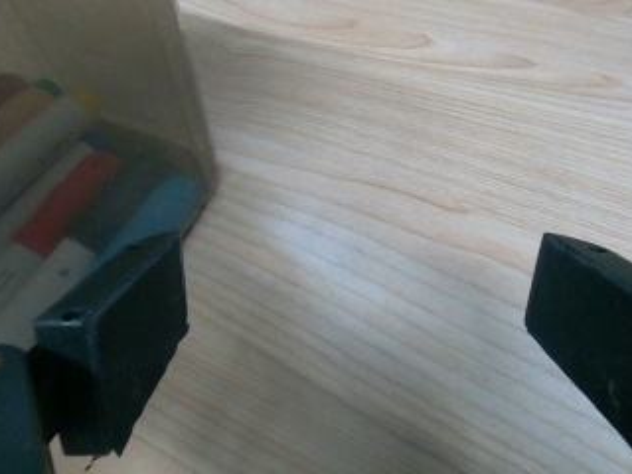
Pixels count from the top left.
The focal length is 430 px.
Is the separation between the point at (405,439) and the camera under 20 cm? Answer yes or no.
Yes.
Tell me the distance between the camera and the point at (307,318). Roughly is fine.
14 cm.
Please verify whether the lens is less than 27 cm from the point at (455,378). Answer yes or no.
Yes.
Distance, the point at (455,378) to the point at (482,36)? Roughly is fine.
17 cm.
